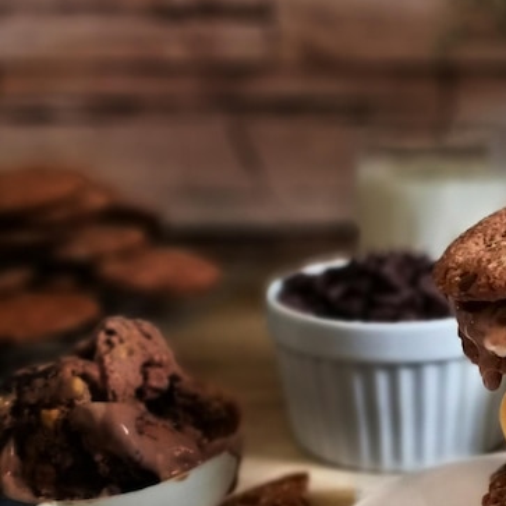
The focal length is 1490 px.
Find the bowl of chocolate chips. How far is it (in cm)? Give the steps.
Pixel: (378, 364)
Edges: (294, 272), (459, 456)
Apparent span = sqrt((459 - 294)^2 + (456 - 272)^2) = 247 px
Actual span: about 8.2 cm
Depth = focal length * actual span / apparent span = 1490 * 8.2 / 247 = 49.5 cm
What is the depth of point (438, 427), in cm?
49.7
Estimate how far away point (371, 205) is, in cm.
67.1
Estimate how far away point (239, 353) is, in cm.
63.0
